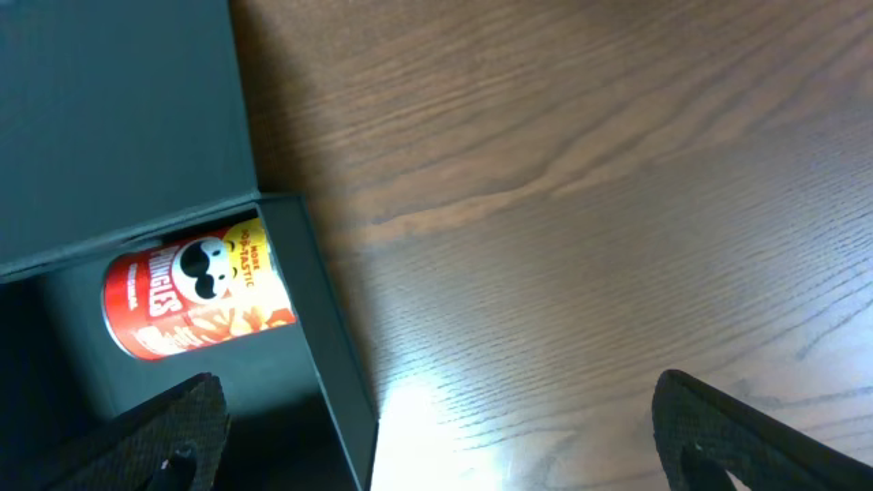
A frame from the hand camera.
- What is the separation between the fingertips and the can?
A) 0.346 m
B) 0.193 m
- B) 0.193 m
